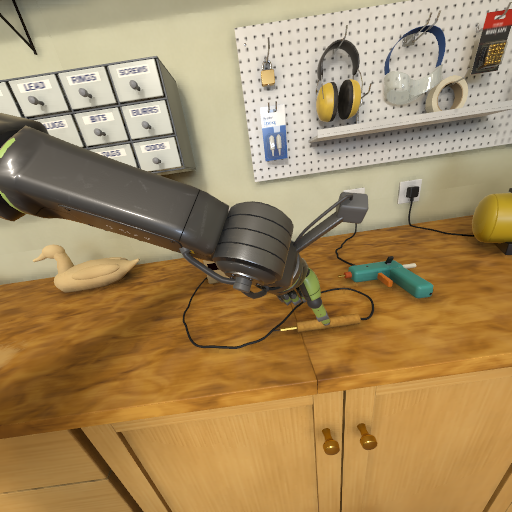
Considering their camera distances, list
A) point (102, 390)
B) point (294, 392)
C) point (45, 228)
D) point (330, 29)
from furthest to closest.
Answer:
point (45, 228)
point (330, 29)
point (102, 390)
point (294, 392)

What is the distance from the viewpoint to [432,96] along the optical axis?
64.1cm

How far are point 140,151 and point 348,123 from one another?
66.2 centimetres

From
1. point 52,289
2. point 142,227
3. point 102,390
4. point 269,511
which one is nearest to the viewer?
point 142,227

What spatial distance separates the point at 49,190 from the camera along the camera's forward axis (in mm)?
147

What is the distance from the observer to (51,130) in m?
0.55

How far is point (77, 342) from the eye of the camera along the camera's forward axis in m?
0.44

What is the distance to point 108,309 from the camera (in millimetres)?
547

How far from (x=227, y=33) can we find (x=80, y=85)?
435mm

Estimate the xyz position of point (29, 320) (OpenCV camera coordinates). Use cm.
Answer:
(-61.0, 17.4, 55.2)

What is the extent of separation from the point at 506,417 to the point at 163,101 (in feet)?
3.34

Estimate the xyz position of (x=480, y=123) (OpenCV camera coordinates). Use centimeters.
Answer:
(77.4, -45.7, 70.6)

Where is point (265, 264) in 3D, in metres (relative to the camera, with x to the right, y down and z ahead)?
(0.007, 0.007, 0.161)

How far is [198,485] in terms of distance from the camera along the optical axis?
428 millimetres

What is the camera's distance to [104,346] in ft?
1.36

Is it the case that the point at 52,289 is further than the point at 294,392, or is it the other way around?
the point at 52,289

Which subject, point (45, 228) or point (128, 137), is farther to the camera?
point (45, 228)

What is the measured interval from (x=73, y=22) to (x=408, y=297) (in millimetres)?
1135

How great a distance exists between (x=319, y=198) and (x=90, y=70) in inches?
29.70

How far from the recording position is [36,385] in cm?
34.9

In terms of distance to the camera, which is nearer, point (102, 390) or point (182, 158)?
point (102, 390)

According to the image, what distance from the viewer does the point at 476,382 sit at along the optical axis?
1.139 ft

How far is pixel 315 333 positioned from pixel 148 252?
0.74 m
